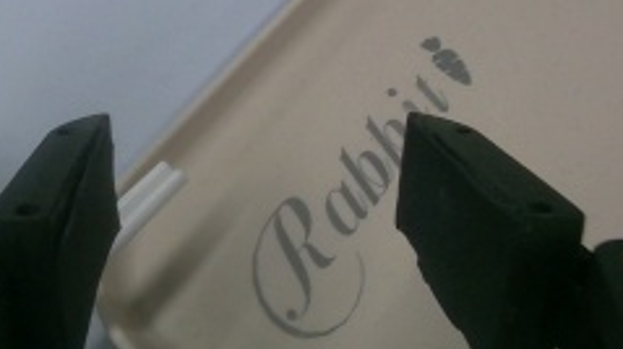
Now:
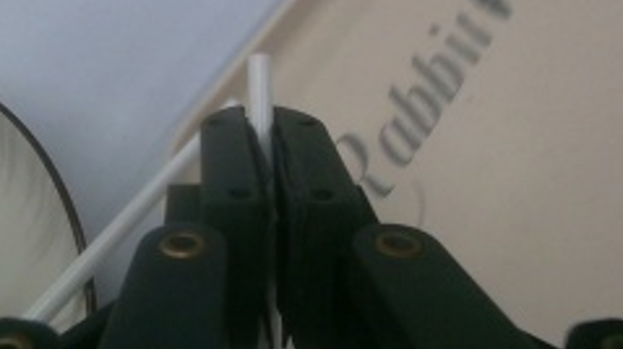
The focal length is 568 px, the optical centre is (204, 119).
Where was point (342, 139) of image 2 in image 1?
[289, 201]
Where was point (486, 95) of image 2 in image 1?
hidden
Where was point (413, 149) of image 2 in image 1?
[358, 218]
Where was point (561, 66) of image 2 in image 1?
[518, 139]
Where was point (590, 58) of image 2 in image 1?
[547, 133]
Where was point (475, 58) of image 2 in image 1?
hidden
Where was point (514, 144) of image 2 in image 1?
hidden
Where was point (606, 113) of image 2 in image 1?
hidden
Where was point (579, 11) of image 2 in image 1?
[541, 83]
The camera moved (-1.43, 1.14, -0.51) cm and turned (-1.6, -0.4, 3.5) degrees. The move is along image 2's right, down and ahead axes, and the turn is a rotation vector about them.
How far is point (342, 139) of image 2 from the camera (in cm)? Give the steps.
Match in image 1: (289, 201)
Lens distortion: small
Corrected for the turn = (289, 201) rotated by (1.6, 0.4, -3.5) degrees = (297, 180)
Parallax in x = 297 - 342 = -45 px
Pixels from centre = 297 - 204 = 93 px
Depth = (focal length * move right - pixels from centre * move ahead) / parallax = (568 * (-1.43) - 93 * (-0.51)) / (-45) = (-812.24 - (-47.43)) / (-45) = -764.81 / (-45) = 17.0 cm
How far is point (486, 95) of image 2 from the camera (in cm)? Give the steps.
Match in image 1: hidden, so can't triangulate
Estimated depth: about 16.4 cm
